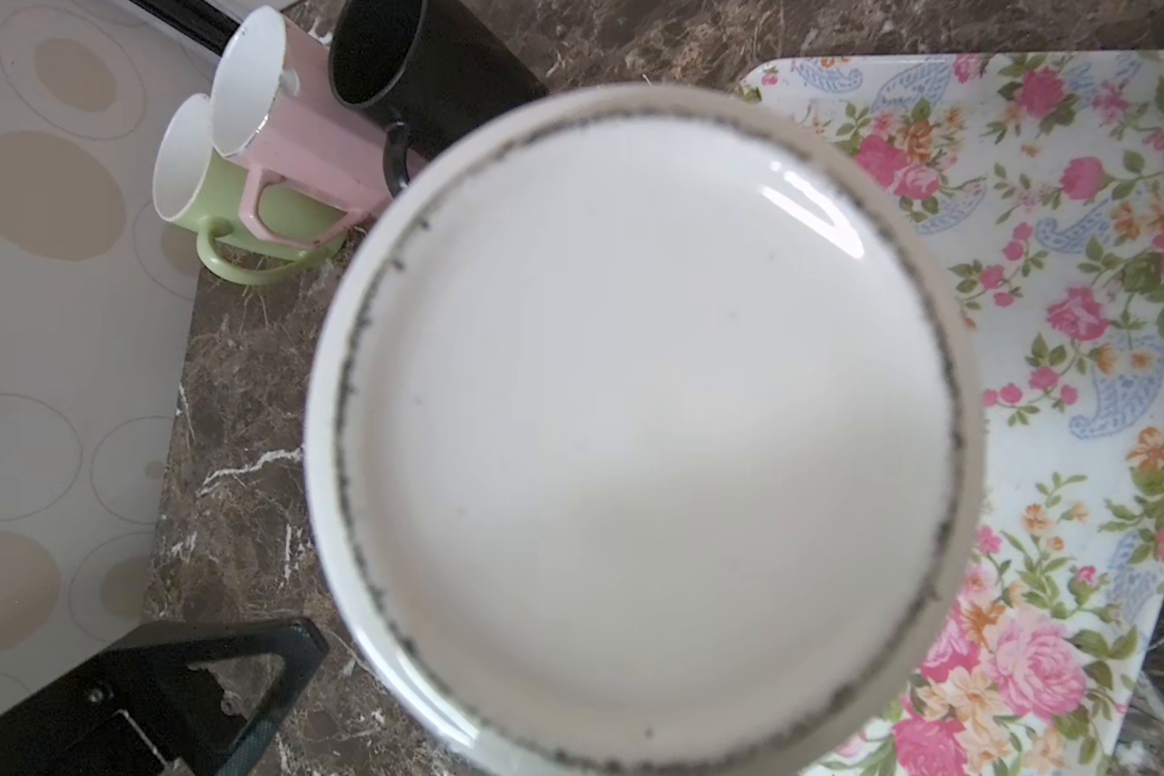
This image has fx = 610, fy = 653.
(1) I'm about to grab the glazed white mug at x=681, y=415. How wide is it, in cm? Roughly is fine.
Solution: Roughly 7 centimeters
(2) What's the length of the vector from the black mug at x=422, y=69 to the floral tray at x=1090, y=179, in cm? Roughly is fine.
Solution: Roughly 30 centimeters
